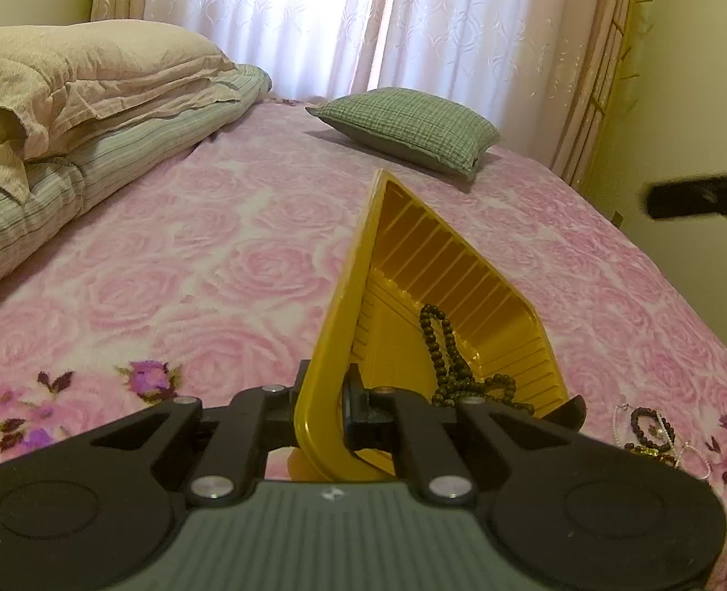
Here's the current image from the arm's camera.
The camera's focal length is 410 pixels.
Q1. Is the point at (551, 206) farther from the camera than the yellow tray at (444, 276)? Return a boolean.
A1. true

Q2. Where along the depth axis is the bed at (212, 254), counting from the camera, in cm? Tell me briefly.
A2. The z-distance from the camera to the bed at (212, 254) is 42.6 cm.

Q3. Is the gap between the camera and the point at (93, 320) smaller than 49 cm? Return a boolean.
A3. true

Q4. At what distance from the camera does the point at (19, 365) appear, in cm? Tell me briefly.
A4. Looking through the camera, the point at (19, 365) is about 22.7 cm away.

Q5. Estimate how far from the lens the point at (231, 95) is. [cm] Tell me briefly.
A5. The range from the camera to the point at (231, 95) is 87.1 cm.

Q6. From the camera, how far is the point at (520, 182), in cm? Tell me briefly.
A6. The camera sees the point at (520, 182) at a depth of 104.7 cm.

